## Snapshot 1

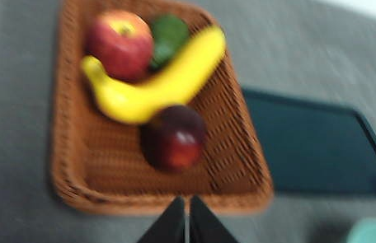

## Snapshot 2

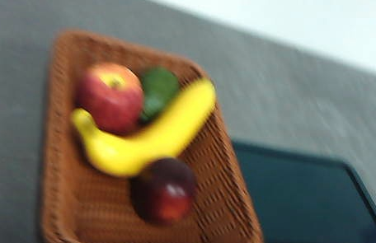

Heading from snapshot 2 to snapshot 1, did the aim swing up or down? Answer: down
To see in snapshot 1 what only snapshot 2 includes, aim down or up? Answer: up
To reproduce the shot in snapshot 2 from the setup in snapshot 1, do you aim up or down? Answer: up
